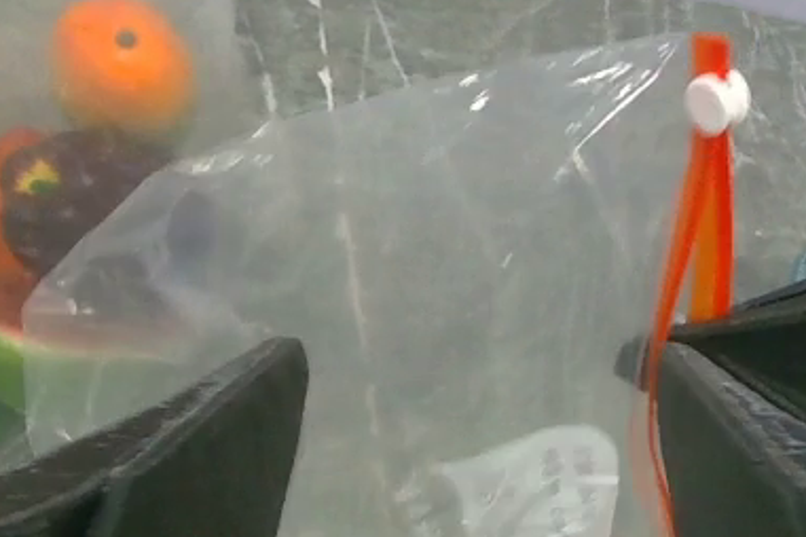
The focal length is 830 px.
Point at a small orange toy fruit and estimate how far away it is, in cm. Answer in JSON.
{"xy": [121, 60], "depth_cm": 32.7}
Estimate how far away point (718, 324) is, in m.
0.26
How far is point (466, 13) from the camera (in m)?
0.65
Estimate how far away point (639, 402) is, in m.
0.29
